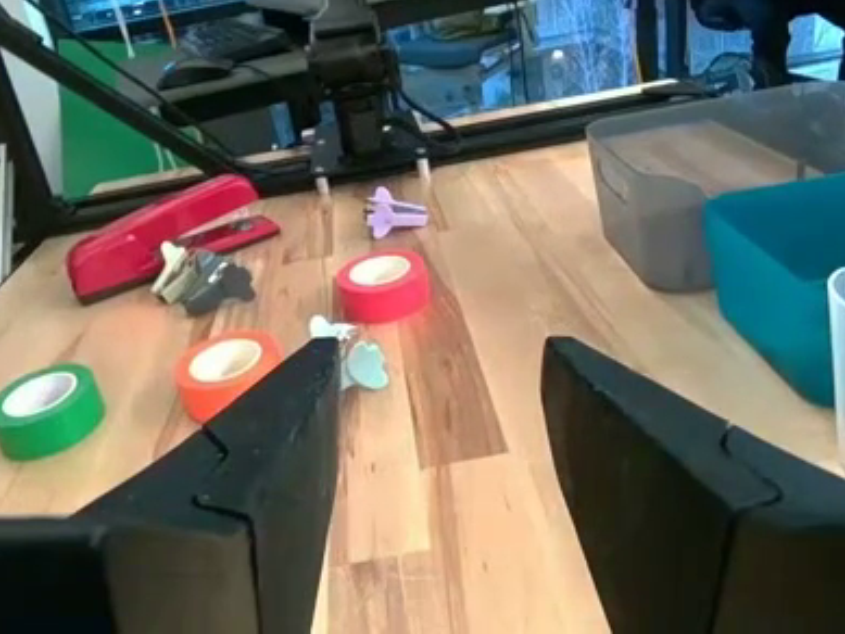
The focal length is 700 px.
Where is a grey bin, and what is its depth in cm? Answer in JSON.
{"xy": [678, 155], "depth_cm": 53.8}
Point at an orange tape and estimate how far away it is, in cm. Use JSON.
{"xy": [233, 359], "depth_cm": 42.3}
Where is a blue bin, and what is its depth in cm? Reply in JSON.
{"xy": [793, 231], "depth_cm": 41.1}
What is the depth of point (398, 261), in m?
0.501
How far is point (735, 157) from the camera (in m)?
0.542
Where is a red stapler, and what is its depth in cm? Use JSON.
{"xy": [114, 257], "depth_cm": 59.0}
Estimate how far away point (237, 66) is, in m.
1.239
